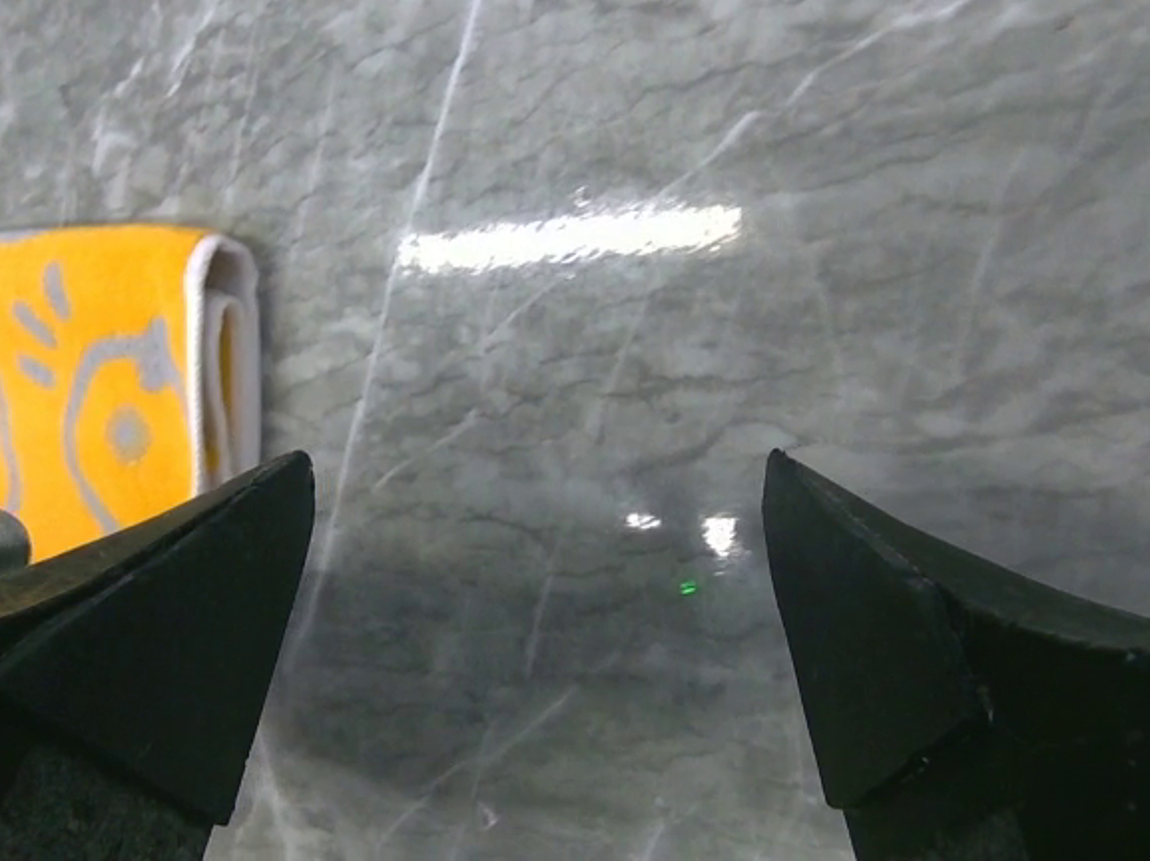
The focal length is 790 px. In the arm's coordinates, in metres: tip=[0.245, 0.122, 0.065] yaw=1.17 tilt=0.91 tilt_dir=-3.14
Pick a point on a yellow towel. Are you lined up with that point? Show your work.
Yellow towel: at (82, 357)
Where the gripper would land if lowered vertically: (645, 438)
Offset right in the image ≈ -0.201 m
Offset up in the image ≈ 0.018 m
Image right, in the arm's axes = (cos(yaw), sin(yaw)) = (cos(1.17), sin(1.17)) = (0.390, 0.921)
Image up, in the arm's axes = (-sin(yaw), cos(yaw)) = (-0.921, 0.390)
Move = offset right · image right + offset up · image up = -0.201 · (0.390, 0.921) + 0.018 · (-0.921, 0.390) = (-0.095, -0.178) m
New position = tip + move = (0.245, 0.122) + (-0.095, -0.178) = (0.150, -0.056) m
Length of the move = √((-0.095)² + (-0.178)²) = 0.202 m
Lined up (within 0.02 m)? 0.202 ≥ 0.02, so no
